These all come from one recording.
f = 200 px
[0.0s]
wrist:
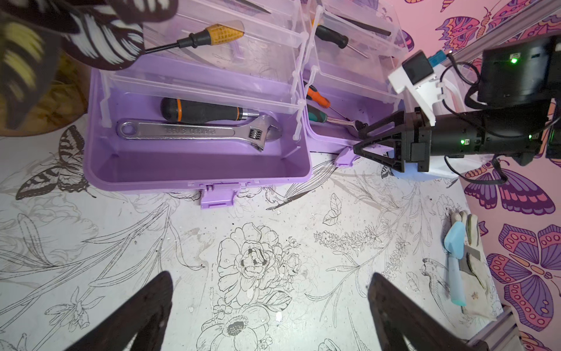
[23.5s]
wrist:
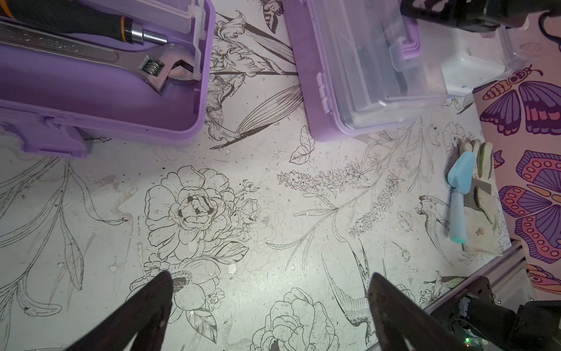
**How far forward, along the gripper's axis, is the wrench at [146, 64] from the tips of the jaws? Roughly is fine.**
approx. 21 cm

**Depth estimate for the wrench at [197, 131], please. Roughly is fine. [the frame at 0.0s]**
approx. 31 cm

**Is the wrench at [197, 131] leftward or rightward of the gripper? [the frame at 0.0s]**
left

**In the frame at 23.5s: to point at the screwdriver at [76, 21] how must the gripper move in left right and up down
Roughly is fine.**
20 cm to the left, 13 cm up

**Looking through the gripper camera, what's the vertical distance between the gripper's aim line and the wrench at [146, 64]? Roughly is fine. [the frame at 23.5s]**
9 cm up

